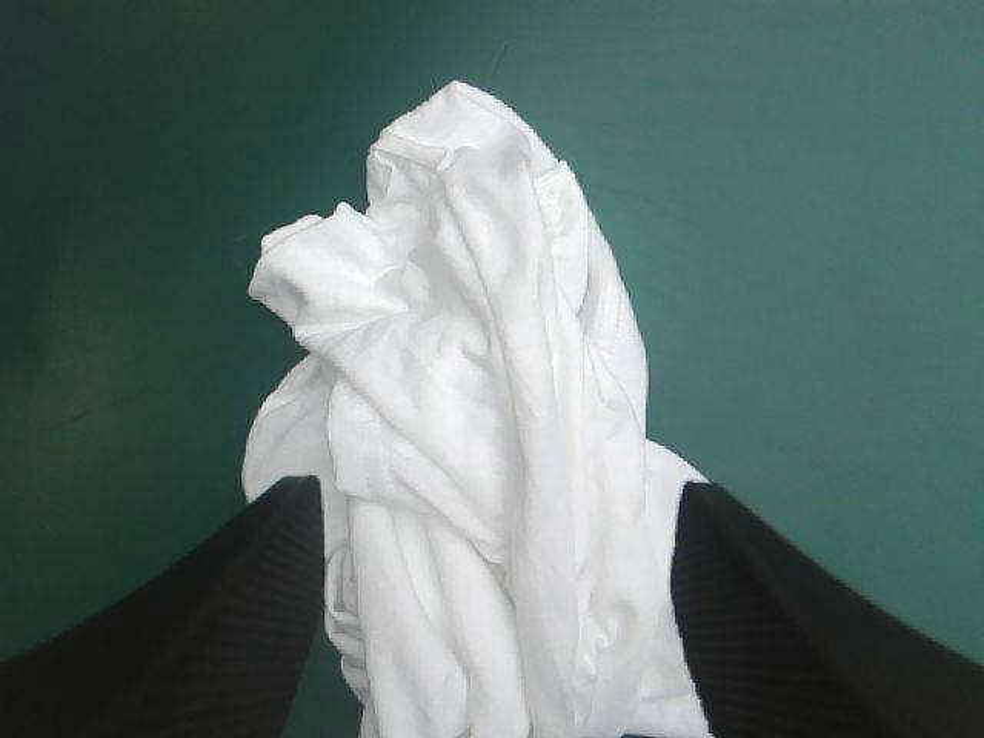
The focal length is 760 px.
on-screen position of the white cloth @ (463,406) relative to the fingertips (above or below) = above
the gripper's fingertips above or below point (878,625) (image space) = above
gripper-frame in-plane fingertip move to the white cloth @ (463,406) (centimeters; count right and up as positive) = -1.0, -2.6
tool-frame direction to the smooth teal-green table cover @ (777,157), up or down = up
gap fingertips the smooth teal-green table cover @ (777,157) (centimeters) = 24.6
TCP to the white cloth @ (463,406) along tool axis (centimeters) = 9.9
